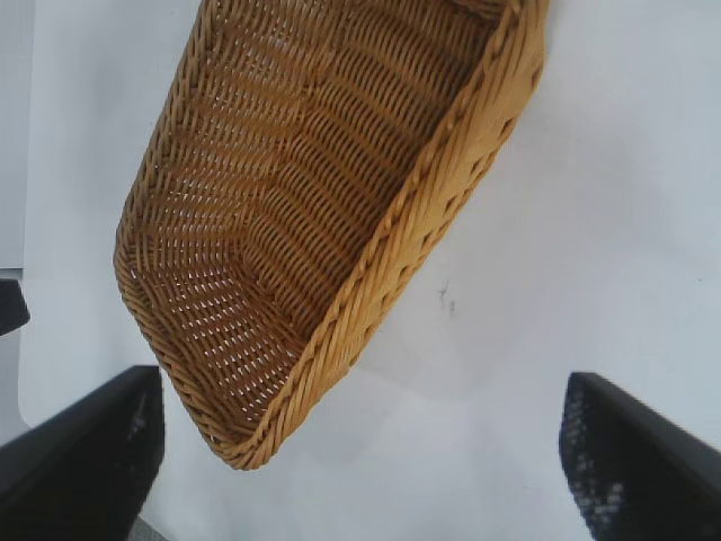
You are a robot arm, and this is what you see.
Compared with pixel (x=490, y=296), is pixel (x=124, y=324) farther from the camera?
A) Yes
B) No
A)
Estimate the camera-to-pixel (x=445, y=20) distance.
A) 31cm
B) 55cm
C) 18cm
A)
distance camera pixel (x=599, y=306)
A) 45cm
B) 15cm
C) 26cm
C)
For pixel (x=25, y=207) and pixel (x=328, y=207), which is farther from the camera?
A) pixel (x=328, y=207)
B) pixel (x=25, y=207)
B)
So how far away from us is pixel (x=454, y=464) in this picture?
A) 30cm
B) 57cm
A)
